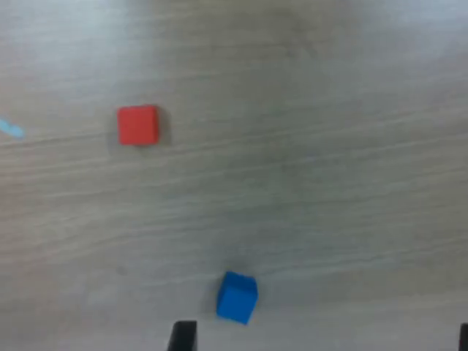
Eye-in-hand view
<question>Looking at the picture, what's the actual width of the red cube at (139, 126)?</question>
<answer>27 mm</answer>
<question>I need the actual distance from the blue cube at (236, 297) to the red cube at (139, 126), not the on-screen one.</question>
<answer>143 mm</answer>
